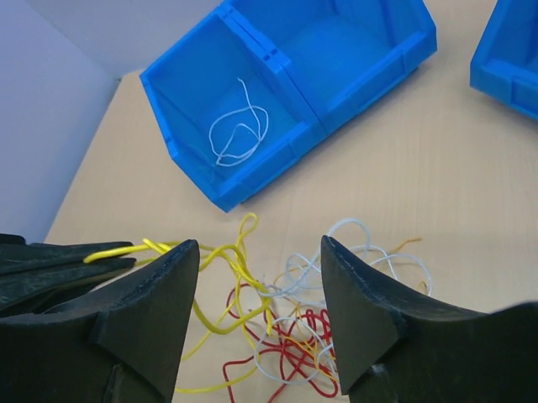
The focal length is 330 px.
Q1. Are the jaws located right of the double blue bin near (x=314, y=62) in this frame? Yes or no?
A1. no

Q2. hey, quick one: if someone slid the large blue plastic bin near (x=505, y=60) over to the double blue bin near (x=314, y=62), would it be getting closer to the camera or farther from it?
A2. farther

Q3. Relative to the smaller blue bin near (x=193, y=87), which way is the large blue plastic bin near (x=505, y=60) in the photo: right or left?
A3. right

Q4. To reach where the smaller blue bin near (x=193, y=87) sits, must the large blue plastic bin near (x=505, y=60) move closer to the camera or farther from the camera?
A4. farther

